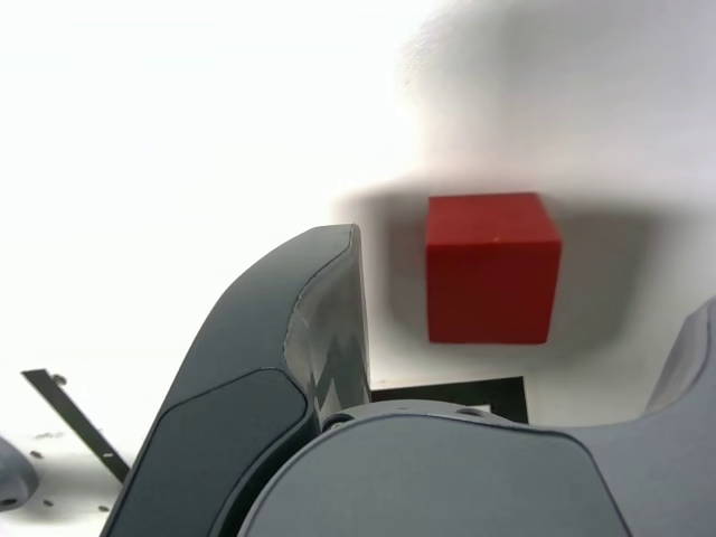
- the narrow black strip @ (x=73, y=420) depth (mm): 285
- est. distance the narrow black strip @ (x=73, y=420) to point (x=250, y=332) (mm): 276
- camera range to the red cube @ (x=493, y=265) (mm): 130
